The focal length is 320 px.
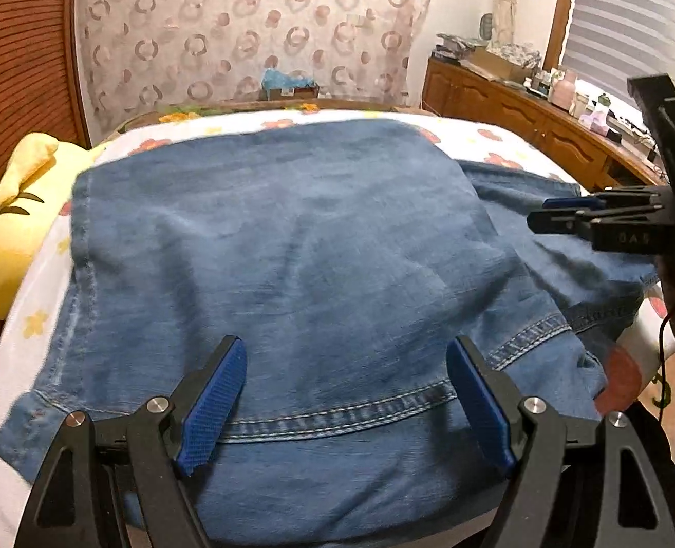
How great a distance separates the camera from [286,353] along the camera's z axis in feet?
0.433

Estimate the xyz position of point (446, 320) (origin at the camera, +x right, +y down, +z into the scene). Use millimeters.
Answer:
(49, 21, 136)

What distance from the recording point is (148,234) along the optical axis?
6.28 inches

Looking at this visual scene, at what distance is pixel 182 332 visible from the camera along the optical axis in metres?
0.126

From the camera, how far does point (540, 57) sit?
4.287ft

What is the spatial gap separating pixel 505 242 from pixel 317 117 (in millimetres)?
316

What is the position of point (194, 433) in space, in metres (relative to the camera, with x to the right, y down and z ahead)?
(-0.037, 0.042, 0.070)

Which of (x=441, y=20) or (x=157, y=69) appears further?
(x=441, y=20)

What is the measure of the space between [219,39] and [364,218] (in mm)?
1953

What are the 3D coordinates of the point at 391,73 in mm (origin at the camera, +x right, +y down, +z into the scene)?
(354, -1345, 1810)

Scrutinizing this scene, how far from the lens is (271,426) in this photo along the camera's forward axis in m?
0.111

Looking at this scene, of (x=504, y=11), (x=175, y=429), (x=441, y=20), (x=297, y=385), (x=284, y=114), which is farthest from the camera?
(x=441, y=20)

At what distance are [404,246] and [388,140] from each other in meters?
0.097

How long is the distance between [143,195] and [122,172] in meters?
0.028

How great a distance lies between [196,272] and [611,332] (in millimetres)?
275

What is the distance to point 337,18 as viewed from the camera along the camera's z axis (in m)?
1.492

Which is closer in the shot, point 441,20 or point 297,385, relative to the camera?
point 297,385

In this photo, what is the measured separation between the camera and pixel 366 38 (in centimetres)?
161.6

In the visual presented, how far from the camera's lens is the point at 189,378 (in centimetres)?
8.5

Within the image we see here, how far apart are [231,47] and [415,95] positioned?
1313 mm

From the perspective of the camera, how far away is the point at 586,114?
106.3 centimetres

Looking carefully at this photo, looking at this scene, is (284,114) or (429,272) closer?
(429,272)

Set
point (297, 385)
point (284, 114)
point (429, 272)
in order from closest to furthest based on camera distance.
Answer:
point (297, 385) → point (429, 272) → point (284, 114)
